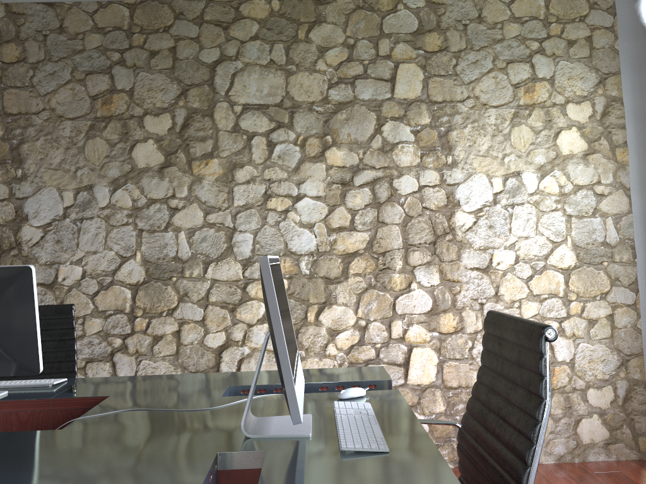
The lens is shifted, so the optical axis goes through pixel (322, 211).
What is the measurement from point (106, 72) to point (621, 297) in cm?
329

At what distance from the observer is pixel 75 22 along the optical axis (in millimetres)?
3322

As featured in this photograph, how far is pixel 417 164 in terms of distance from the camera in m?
3.29

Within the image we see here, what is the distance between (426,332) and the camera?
10.5 ft

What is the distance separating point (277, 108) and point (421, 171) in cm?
92

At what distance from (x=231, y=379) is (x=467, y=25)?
8.06 feet

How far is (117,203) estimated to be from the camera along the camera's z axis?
3.23 metres

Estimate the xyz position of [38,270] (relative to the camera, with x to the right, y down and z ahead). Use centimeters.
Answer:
(-163, 34, 319)

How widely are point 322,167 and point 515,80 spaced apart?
127cm

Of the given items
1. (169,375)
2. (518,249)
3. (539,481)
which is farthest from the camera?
(518,249)

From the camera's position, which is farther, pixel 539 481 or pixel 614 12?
pixel 614 12

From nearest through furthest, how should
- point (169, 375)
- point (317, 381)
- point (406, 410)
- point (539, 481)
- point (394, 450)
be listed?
point (394, 450) → point (406, 410) → point (317, 381) → point (169, 375) → point (539, 481)

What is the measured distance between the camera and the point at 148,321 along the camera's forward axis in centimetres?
318

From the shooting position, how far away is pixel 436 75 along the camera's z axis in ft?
11.0

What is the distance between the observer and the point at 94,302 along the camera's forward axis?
10.5 ft

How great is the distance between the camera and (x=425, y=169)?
3286 mm

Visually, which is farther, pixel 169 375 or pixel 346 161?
pixel 346 161

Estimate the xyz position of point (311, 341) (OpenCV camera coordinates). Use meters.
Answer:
(-0.06, 0.75, 3.19)

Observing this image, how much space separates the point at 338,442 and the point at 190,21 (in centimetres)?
270

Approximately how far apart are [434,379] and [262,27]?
7.54 feet

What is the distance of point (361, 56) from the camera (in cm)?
334

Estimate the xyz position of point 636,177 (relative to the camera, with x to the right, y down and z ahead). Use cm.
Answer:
(187, -20, 334)

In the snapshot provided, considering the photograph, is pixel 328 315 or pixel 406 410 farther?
pixel 328 315
